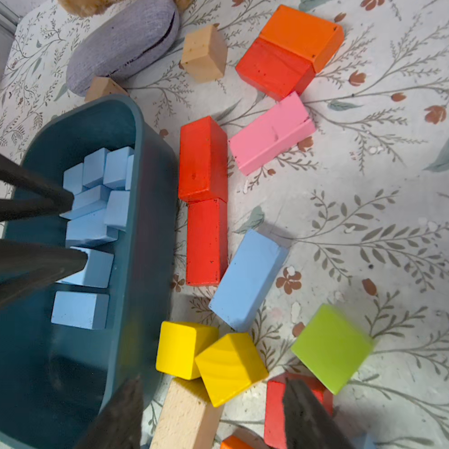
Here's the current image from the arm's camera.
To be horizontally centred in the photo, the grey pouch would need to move right.
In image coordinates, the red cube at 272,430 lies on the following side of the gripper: right.
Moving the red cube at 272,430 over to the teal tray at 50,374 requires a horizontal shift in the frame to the left.
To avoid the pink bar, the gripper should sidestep left.
